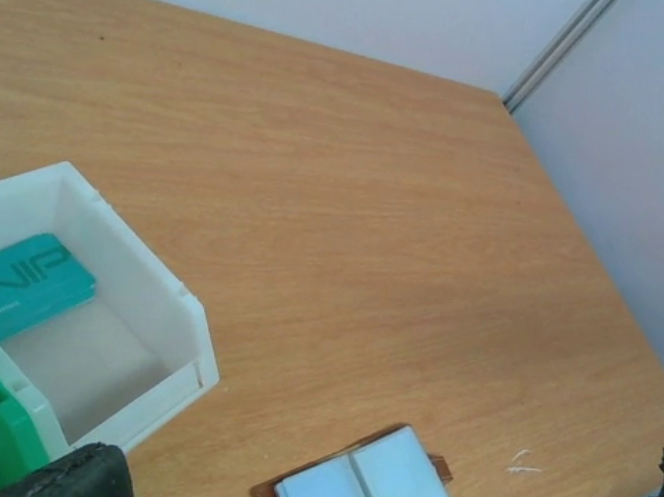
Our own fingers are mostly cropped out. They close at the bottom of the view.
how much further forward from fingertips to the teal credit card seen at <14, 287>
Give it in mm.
Approx. 259 millimetres

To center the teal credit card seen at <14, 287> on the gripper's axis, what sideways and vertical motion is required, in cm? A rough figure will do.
Left 26 centimetres; down 10 centimetres

